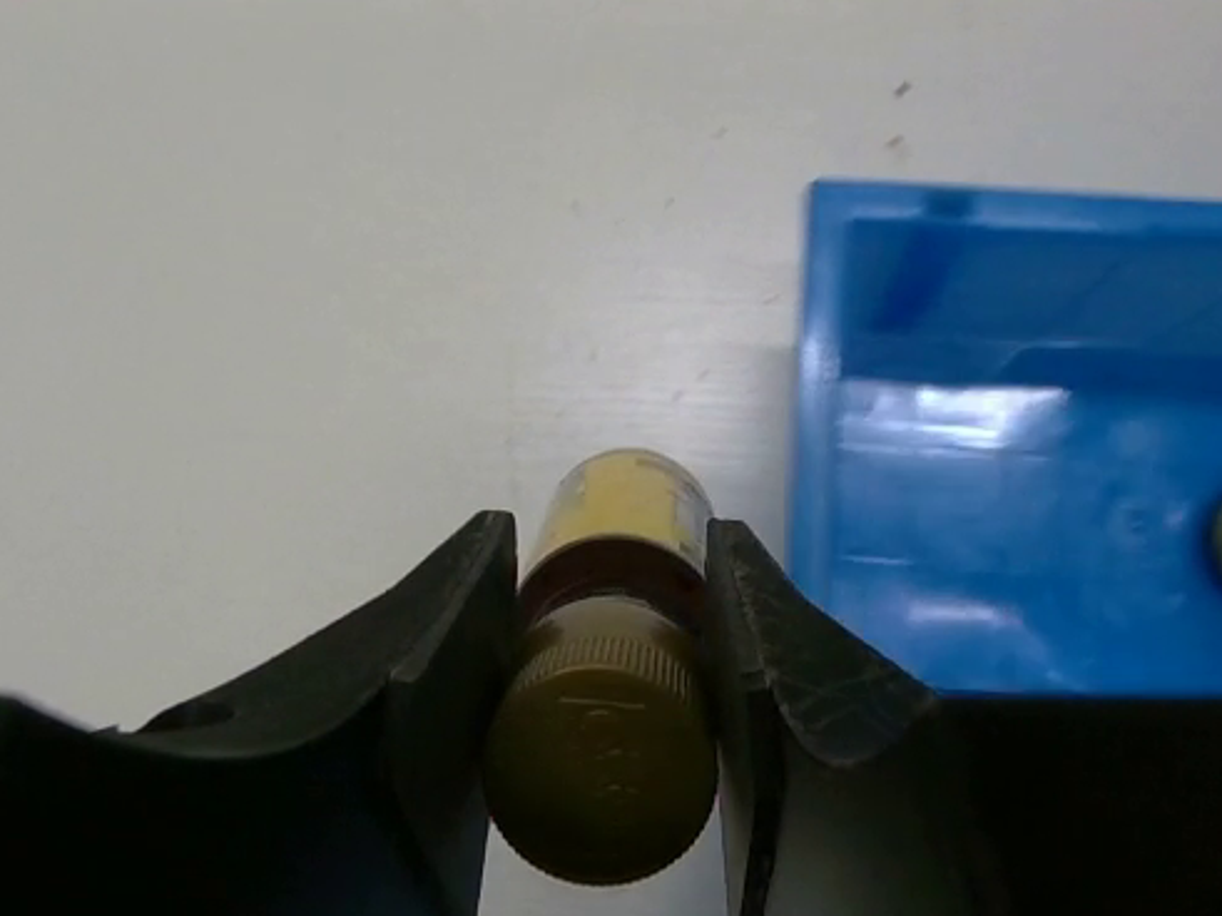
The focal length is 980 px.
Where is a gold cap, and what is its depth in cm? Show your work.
Pixel: (601, 770)
Edge pixels: (599, 598), (599, 882)
Apparent size = 882 - 598 = 284 px
True size ≈ 3.0 cm
Distance = focal length × true size / apparent size = 980 × 3.0 / 284 = 10.4 cm
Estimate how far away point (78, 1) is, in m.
0.42
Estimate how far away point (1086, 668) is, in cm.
33.5
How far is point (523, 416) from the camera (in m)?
0.37
